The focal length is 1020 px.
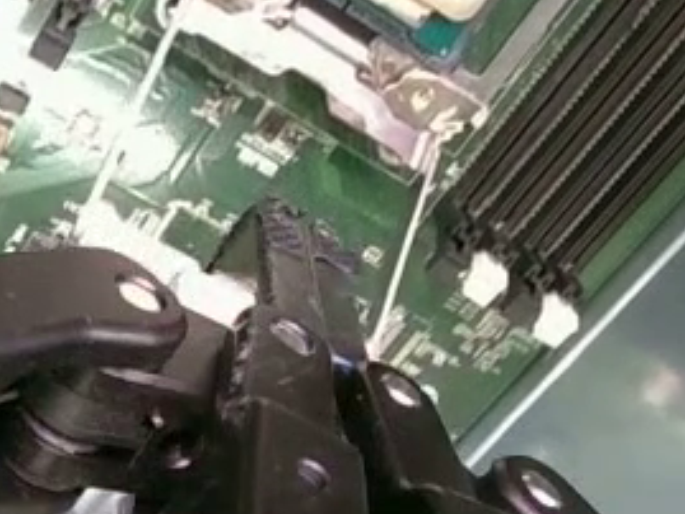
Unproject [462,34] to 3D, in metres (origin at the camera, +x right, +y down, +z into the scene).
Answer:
(0.023, -0.045, 0.212)

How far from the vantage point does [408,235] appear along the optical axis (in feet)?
0.769

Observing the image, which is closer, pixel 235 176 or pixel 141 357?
pixel 141 357

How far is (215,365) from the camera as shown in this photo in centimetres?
11.9

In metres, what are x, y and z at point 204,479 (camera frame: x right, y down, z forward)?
(-0.013, 0.021, 0.094)

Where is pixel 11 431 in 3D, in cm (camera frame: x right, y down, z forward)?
(-3.5, 1.9, 10.4)

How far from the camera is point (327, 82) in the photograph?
0.206 m

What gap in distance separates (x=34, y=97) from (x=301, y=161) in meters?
0.059

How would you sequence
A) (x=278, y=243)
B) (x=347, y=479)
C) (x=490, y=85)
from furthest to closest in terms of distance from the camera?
(x=490, y=85) > (x=278, y=243) > (x=347, y=479)

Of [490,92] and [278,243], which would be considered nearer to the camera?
[278,243]

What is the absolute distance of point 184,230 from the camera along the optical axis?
0.755 ft

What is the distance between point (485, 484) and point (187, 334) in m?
0.040

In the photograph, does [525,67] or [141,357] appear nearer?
[141,357]

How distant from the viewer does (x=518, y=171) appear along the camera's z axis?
9.11 inches

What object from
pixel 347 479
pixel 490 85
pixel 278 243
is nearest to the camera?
pixel 347 479

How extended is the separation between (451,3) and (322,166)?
45 millimetres

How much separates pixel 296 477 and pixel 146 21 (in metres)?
0.141

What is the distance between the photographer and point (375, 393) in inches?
4.97

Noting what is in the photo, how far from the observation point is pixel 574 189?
0.756 feet

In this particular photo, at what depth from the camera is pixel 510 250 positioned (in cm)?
22.7

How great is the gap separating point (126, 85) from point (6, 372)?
0.424ft

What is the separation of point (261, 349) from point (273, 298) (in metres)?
0.020

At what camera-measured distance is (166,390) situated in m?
0.108
